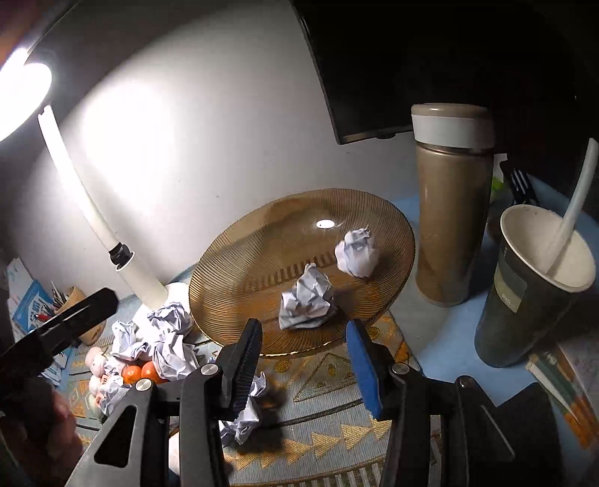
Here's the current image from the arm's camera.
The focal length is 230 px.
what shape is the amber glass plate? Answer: round
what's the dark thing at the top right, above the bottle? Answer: a screen, like a monitor or tv
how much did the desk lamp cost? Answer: i can't tell the lamp's price from a photo.
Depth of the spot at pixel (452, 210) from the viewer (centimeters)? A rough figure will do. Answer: The spot at pixel (452, 210) sits about 15 cm away.
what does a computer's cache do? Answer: it keeps often-used data close at hand so it can be fetched faster.
